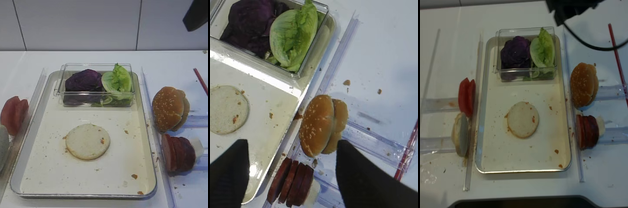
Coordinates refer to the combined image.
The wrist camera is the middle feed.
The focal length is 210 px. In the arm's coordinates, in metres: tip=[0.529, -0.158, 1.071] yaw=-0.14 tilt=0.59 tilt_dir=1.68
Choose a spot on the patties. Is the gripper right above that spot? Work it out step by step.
Patties: pixel (292, 182)
Going straight down, the gripper lands at: (312, 146)
Error right in the image ≈ -0.033 m
Error up in the image ≈ -0.052 m
Image right, in the arm's axes = (cos(yaw), sin(yaw)) = (cos(-0.14), sin(-0.14)) = (0.990, -0.140)
Image up, in the arm's axes = (-sin(yaw), cos(yaw)) = (0.140, 0.990)
Move = error right · image right + error up · image up = -0.033 · (0.990, -0.140) + (-0.052) · (0.140, 0.990) = (-0.040, -0.047) m
New position = tip + move = (0.529, -0.158) + (-0.040, -0.047) = (0.489, -0.205) m
Length of the move = √((-0.040)² + (-0.047)²) = 0.062 m
Lined up (within 0.02 m)? 0.062 ≥ 0.02, so no
